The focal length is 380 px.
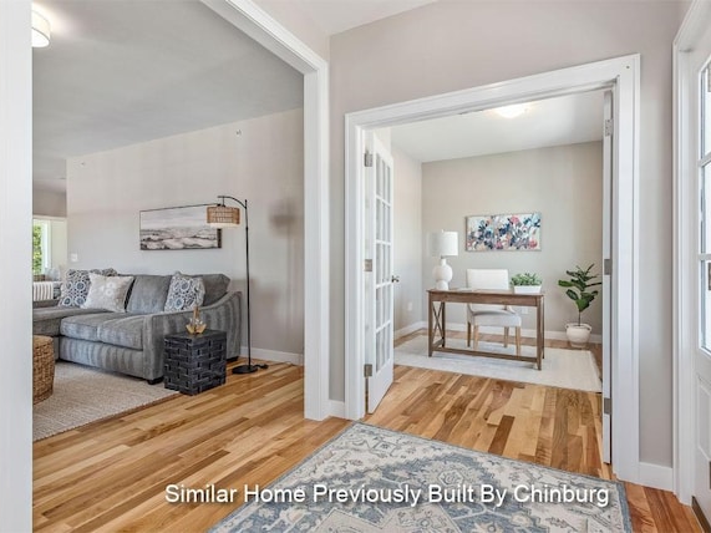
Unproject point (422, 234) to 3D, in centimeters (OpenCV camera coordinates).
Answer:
(108, -51, 600)

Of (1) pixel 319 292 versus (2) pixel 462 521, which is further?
(1) pixel 319 292

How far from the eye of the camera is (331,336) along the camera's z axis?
2.60m

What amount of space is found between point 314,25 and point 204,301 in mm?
2684

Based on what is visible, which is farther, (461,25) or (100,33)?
(100,33)

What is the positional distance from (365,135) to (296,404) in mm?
1957

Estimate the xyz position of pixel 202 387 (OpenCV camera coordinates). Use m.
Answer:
(-1.21, 0.96, 3.07)

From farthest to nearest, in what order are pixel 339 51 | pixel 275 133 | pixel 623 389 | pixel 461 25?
pixel 275 133, pixel 339 51, pixel 461 25, pixel 623 389

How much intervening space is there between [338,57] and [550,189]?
147 inches

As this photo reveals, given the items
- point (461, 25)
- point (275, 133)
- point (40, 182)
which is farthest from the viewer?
point (40, 182)

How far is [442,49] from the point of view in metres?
2.22

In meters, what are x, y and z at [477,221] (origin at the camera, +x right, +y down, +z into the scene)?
(1.82, -0.68, 5.55)

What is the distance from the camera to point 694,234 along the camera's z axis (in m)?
1.56

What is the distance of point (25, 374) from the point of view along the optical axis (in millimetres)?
1192

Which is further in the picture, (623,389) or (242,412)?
(242,412)

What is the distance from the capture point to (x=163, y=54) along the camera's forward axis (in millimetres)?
2850

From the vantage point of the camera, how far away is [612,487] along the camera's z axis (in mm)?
1678

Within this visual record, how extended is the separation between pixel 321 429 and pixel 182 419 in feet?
3.10

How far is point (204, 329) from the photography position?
337 centimetres

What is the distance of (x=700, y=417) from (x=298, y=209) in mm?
3357

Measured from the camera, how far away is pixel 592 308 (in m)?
4.87

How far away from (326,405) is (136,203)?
4108 millimetres

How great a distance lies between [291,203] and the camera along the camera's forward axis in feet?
12.9
